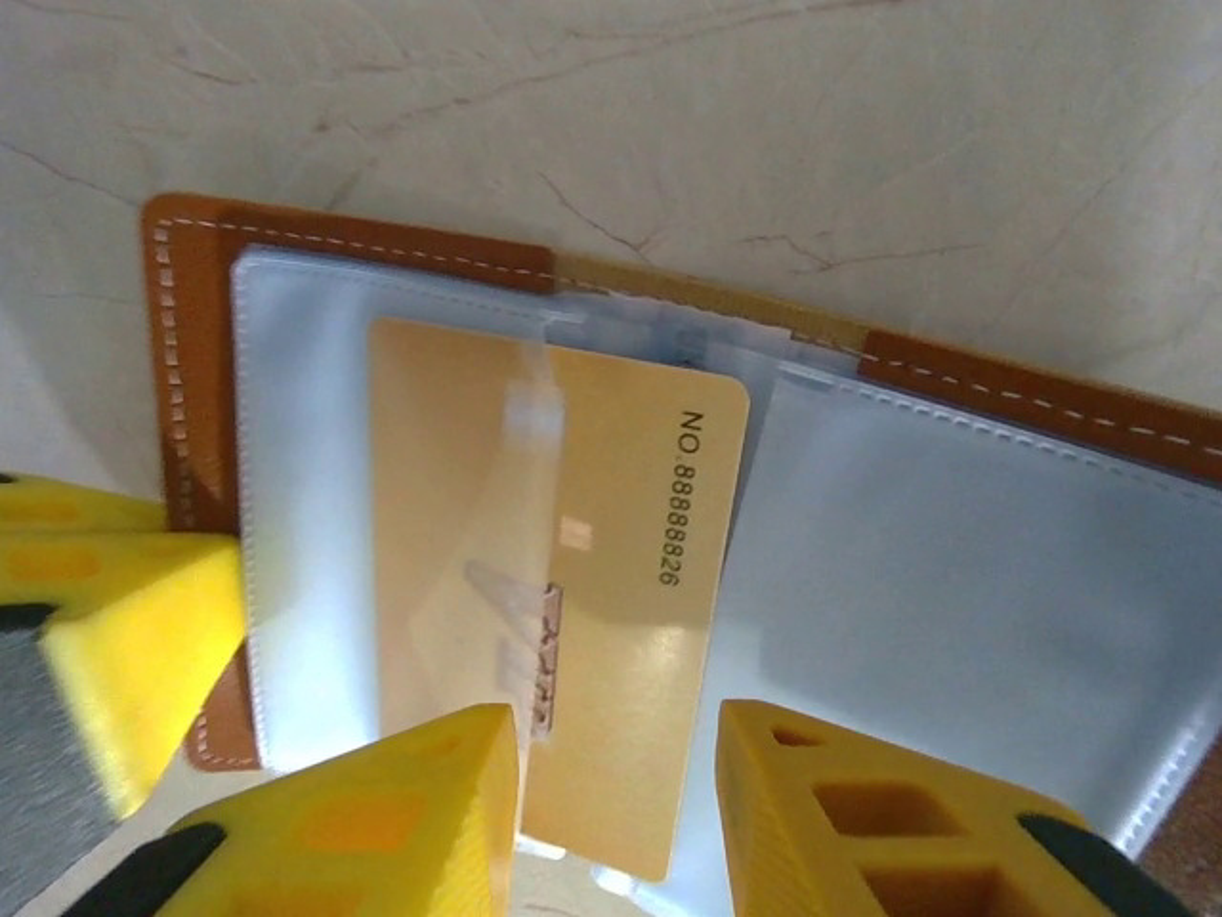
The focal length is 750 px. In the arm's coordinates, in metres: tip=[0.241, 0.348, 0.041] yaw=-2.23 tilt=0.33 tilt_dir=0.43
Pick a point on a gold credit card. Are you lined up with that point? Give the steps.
Gold credit card: at (611, 575)
Spot straight below the gripper: (647, 671)
Offset right in the picture ≈ -0.005 m
Offset up in the picture ≈ 0.015 m
Picture right, in the arm's axes = (cos(yaw), sin(yaw)) = (cos(-2.23), sin(-2.23)) = (-0.612, -0.790)
Picture up, in the arm's axes = (-sin(yaw), cos(yaw)) = (0.790, -0.612)
Move = offset right · picture right + offset up · picture up = -0.005 · (-0.612, -0.790) + 0.015 · (0.790, -0.612) = (0.015, -0.005) m
New position = tip + move = (0.241, 0.348) + (0.015, -0.005) = (0.256, 0.343) m
Length of the move = √(0.015² + (-0.005)²) = 0.016 m
Lined up (within 0.02 m)? 0.016 < 0.02, so yes
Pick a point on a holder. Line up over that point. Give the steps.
Holder: at (193, 251)
Spot straight below the gripper: (647, 671)
Offset right in the picture ≈ -0.067 m
Offset up in the picture ≈ 0.060 m
Picture right, in the arm's axes = (cos(yaw), sin(yaw)) = (cos(-2.23), sin(-2.23)) = (-0.612, -0.790)
Picture up, in the arm's axes = (-sin(yaw), cos(yaw)) = (0.790, -0.612)
Move = offset right · picture right + offset up · picture up = -0.067 · (-0.612, -0.790) + 0.060 · (0.790, -0.612) = (0.088, 0.016) m
New position = tip + move = (0.241, 0.348) + (0.088, 0.016) = (0.329, 0.364) m
Length of the move = √(0.088² + 0.016²) = 0.089 m
Lined up before the move (within 0.02 m)? 0.089 ≥ 0.02, so no
